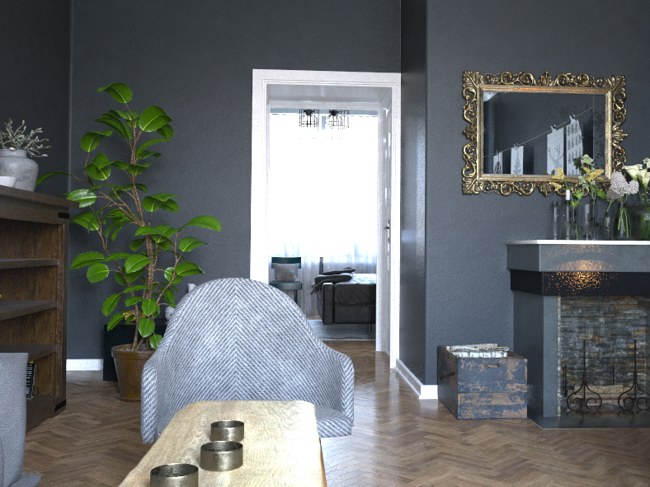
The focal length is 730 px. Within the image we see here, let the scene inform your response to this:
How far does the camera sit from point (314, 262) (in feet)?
33.2

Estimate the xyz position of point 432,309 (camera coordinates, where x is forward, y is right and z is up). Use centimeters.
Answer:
(450, 67, -41)

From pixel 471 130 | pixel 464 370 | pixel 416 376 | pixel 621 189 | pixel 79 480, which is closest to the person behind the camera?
pixel 79 480

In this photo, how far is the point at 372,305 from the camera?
738 centimetres

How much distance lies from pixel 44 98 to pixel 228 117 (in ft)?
4.25

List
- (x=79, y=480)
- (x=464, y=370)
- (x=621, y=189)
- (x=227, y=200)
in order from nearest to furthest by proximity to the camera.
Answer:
(x=79, y=480), (x=464, y=370), (x=621, y=189), (x=227, y=200)

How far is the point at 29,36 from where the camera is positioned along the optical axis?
15.5ft

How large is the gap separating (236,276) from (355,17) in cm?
220

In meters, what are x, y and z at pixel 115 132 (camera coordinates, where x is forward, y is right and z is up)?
(5.56, -1.58, 0.84)

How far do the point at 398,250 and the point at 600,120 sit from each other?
1.79 meters

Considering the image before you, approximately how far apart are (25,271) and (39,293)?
143mm

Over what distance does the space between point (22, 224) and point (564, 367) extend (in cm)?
330

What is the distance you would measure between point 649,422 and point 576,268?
89cm

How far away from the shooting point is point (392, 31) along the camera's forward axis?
5647mm

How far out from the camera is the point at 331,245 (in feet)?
33.2

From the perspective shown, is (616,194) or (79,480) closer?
(79,480)

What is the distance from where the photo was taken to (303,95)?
626cm

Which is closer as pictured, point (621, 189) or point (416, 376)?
point (621, 189)

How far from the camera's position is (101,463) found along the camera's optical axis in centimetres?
314

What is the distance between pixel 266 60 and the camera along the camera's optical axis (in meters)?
5.61

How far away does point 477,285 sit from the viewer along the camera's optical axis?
4512 millimetres

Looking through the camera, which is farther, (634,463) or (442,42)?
(442,42)

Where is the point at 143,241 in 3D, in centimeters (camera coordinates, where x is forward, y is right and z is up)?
(471, -116, 2)
